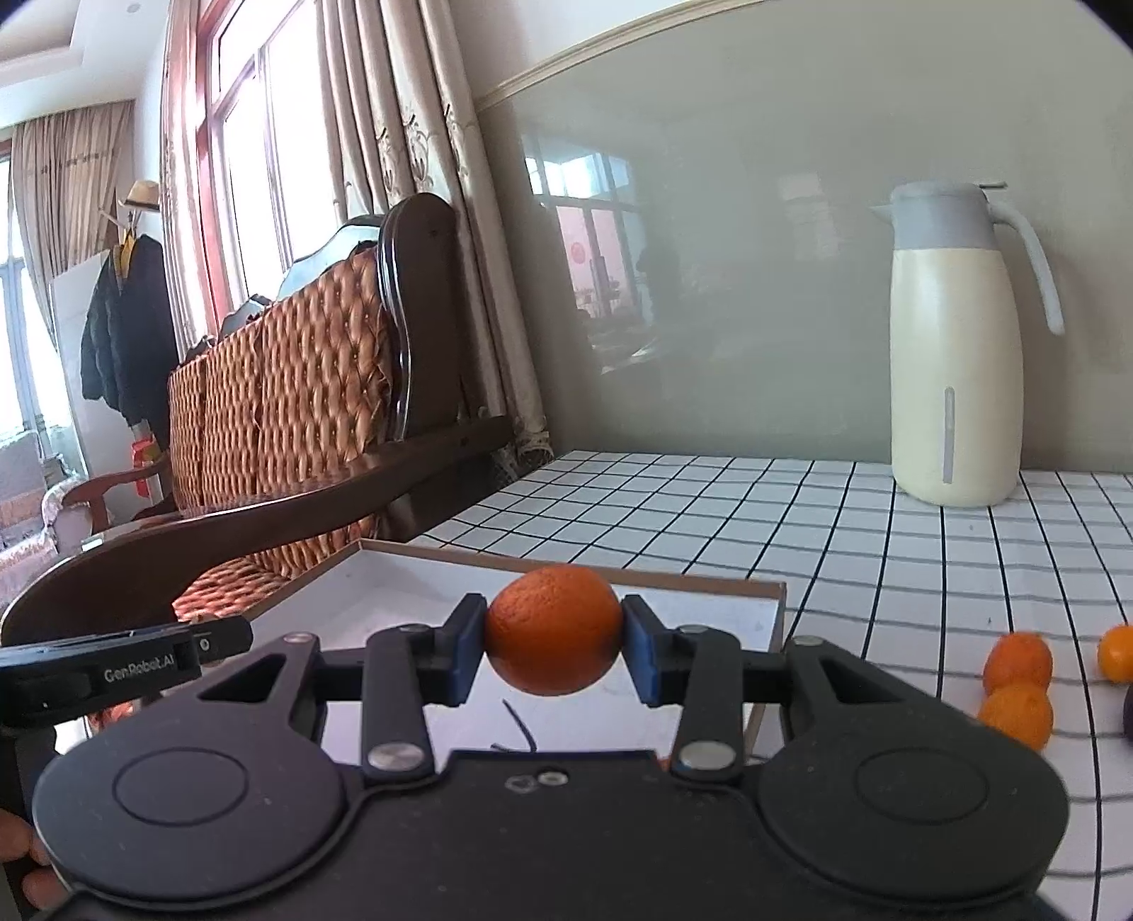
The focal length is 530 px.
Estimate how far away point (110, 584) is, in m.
0.32
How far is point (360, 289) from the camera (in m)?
0.67
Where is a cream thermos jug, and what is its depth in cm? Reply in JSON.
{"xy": [954, 321], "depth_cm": 31.1}
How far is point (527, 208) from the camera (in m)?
0.67
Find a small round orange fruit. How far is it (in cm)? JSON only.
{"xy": [552, 628], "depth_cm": 11.6}
